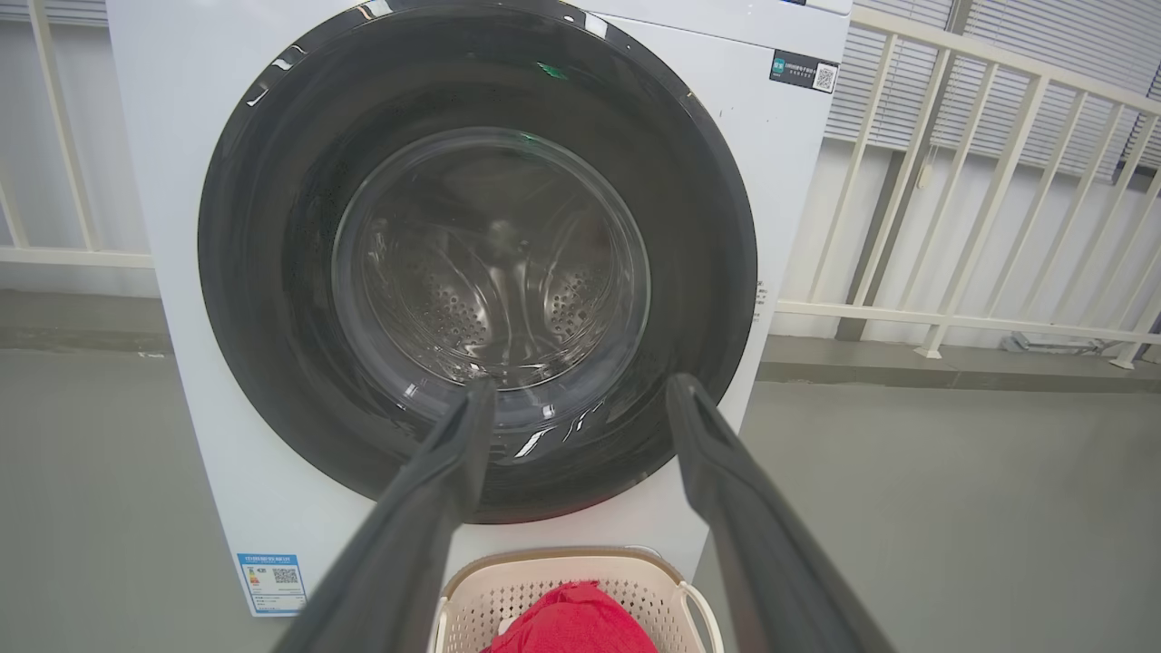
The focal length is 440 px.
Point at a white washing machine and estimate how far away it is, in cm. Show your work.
Pixel: (473, 187)
Edges: (165, 307), (773, 307)
Apparent size = 773 - 165 = 608 px
Physical size ≈ 62.4 cm
Depth = focal length × physical size / apparent size = 440 × 62.4 / 608 = 45.2 cm
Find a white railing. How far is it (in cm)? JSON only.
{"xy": [848, 309], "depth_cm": 163.5}
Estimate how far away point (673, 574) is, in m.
0.57
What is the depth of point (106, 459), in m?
0.83
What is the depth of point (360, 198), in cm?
40.2
